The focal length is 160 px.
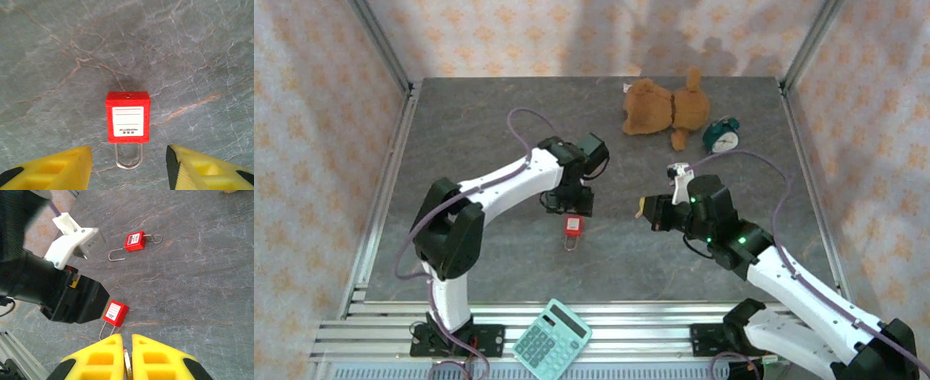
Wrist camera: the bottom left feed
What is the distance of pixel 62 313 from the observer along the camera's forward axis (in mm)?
176

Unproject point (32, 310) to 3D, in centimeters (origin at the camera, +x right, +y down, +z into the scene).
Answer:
(-32.7, 9.0, 52.5)

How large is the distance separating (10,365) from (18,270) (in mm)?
433

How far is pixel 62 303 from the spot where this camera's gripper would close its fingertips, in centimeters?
10.9

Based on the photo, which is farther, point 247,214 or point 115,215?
point 115,215

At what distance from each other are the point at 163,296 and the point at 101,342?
8.78 inches

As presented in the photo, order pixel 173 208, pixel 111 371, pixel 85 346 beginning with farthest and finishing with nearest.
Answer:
pixel 173 208
pixel 85 346
pixel 111 371

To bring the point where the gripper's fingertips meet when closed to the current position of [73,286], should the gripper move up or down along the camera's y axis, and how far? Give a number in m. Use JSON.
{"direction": "up", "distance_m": 0.032}

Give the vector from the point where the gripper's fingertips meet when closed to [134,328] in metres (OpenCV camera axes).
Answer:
(0.011, 0.049, 0.199)

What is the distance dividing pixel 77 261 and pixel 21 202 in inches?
15.43

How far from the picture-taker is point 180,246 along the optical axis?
1.019ft

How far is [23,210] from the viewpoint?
0.381 feet

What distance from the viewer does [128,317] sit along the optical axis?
309mm

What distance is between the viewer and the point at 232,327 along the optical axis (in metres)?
0.212

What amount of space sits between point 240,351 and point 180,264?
164mm

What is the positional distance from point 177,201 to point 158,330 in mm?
299

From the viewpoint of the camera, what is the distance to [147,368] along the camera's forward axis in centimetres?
5.8

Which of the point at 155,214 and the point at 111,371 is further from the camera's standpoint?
the point at 155,214

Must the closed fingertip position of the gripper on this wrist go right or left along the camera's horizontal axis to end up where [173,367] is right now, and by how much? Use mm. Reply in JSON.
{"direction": "right", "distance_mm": 17}

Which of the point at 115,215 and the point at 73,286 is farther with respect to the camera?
the point at 115,215

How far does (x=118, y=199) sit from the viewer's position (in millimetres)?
512

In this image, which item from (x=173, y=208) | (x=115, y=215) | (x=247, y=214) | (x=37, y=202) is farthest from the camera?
(x=115, y=215)

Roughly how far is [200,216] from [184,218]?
0.110ft

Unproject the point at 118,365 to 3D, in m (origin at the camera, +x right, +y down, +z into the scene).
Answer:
(-0.004, 0.032, 0.060)

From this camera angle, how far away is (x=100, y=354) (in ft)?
0.234

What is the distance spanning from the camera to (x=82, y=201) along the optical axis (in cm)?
66.9

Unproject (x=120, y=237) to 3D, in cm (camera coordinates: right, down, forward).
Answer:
(-2.2, -12.9, 42.6)
